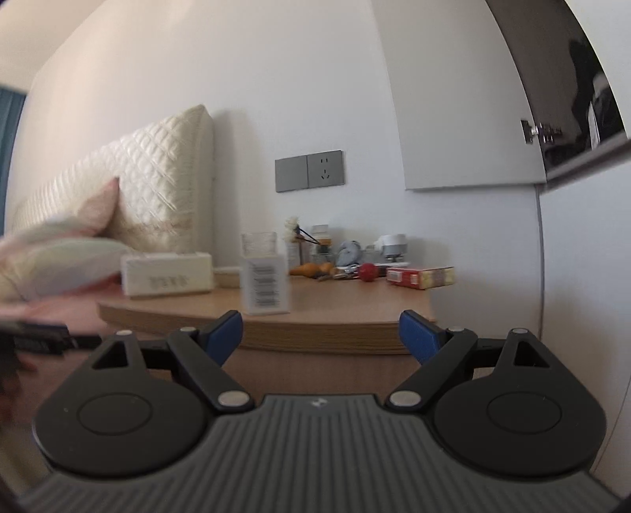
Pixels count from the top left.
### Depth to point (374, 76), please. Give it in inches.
Approximately 26.0 inches.

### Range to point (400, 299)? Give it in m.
Approximately 0.283 metres.

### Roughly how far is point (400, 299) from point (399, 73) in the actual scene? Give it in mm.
Approximately 599 millimetres.

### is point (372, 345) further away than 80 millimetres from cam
Yes.

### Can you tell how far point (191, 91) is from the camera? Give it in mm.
Approximately 815 millimetres.

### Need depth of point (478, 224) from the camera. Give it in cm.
Approximately 60.3 centimetres.

